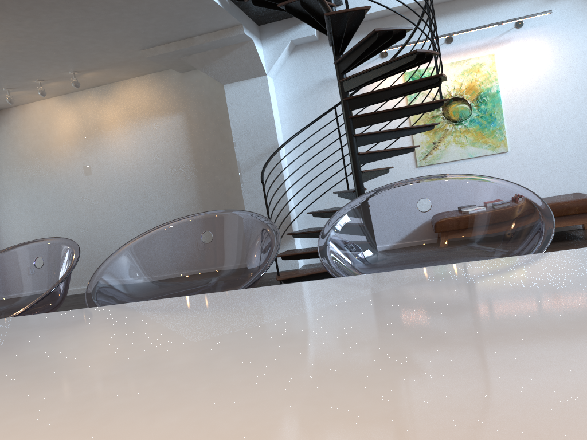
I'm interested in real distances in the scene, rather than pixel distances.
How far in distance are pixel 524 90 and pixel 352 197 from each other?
8.58 feet

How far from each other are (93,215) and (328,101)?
3.90 meters

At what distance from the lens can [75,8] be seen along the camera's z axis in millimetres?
4625

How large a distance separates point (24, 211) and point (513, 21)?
24.2 feet

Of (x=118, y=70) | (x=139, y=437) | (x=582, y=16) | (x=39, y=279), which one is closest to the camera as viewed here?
(x=139, y=437)

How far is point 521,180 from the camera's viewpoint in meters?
6.23

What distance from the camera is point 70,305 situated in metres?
6.85

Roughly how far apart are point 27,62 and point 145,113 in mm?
1748

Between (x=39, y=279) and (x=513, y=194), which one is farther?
(x=39, y=279)

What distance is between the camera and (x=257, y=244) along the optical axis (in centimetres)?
145

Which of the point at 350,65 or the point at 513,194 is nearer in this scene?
the point at 513,194

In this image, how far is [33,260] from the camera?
171 cm

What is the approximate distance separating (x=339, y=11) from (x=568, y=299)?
3985 mm

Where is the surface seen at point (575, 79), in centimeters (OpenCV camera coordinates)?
(332, -165, 599)

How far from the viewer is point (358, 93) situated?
6.58 metres

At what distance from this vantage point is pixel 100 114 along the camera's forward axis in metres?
7.46

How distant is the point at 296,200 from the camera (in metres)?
6.90

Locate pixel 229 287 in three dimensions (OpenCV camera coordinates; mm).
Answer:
(-185, 193, 1455)

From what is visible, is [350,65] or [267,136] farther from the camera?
[267,136]

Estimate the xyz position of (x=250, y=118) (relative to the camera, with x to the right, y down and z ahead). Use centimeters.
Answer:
(-56, -133, 663)

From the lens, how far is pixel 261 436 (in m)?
0.38

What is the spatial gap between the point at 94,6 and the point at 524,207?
15.1ft

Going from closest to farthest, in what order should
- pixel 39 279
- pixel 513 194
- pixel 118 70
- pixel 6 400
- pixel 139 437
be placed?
1. pixel 139 437
2. pixel 6 400
3. pixel 513 194
4. pixel 39 279
5. pixel 118 70
